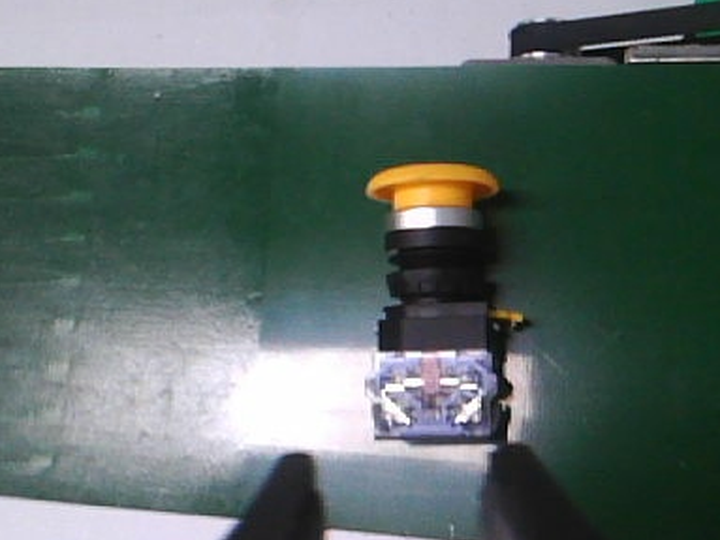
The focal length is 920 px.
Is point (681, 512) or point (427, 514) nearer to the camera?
point (427, 514)

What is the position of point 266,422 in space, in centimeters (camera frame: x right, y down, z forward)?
(-2.8, 4.6, 28.3)

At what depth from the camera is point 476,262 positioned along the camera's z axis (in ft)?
0.899

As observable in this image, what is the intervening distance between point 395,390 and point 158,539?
0.488 feet

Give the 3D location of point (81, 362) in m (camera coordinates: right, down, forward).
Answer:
(-0.088, 0.029, 0.299)

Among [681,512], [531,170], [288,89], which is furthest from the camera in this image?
[288,89]

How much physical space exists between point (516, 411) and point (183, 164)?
5.22 inches

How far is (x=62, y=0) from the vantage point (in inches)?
16.01

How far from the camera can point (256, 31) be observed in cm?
38.5

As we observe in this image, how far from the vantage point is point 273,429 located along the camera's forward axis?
28.2cm

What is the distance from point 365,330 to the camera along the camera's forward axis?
0.922ft

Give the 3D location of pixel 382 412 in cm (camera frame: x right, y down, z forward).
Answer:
(0.6, 4.1, 26.4)

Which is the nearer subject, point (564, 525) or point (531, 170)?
point (564, 525)

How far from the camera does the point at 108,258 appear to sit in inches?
11.95

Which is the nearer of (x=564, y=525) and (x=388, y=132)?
(x=564, y=525)

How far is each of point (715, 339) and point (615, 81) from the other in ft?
0.271

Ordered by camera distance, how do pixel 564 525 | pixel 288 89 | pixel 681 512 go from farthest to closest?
pixel 288 89
pixel 681 512
pixel 564 525

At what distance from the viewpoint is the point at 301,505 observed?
98 mm

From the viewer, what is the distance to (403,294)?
0.889 feet

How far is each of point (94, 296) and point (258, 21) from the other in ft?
0.477

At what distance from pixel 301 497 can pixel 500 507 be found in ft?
0.070

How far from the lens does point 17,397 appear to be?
0.301m

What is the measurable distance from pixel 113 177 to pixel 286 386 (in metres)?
0.091
